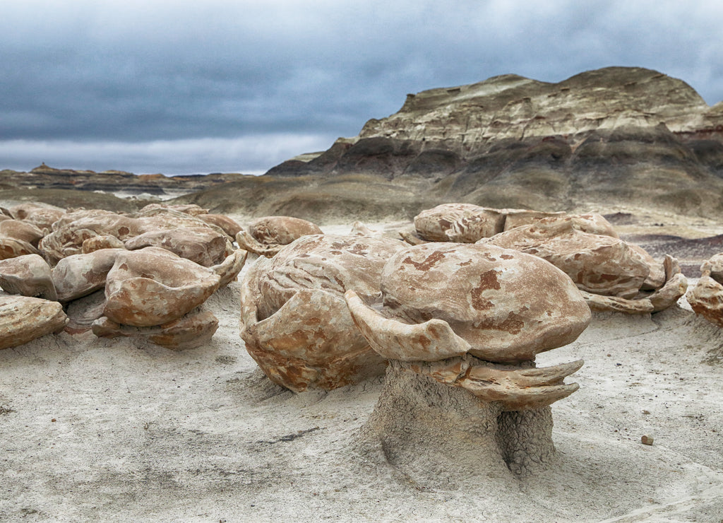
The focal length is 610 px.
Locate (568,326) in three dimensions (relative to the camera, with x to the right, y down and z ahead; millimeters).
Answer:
(1064, 332, 3109)

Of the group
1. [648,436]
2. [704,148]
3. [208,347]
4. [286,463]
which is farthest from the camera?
[704,148]

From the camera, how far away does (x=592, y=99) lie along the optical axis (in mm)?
34000

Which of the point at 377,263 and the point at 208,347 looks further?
the point at 208,347

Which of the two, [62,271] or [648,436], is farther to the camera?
[62,271]

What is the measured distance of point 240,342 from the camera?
20.8 ft

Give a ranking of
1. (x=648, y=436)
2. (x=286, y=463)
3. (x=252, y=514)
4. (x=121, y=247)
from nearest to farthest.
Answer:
(x=252, y=514), (x=286, y=463), (x=648, y=436), (x=121, y=247)

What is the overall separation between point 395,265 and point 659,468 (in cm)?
187

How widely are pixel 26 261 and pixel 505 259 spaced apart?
462 centimetres

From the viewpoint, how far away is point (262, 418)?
13.5 feet

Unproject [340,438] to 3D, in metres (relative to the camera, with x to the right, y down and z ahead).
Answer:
(-0.12, 1.04, 3.56)

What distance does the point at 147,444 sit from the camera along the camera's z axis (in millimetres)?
3707

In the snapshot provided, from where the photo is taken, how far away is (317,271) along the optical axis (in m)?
4.30

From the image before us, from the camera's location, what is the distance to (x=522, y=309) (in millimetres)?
3139

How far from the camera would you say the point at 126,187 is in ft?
219

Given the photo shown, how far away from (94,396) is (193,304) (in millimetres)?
1330

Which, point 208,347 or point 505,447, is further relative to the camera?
point 208,347

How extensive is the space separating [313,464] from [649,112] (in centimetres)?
3419

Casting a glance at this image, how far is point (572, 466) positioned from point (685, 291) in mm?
5085

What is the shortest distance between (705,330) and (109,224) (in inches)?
298

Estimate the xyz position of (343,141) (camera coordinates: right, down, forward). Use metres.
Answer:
(-1.39, -9.24, 46.72)

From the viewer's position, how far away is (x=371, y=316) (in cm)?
315

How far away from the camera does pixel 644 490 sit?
10.2 ft
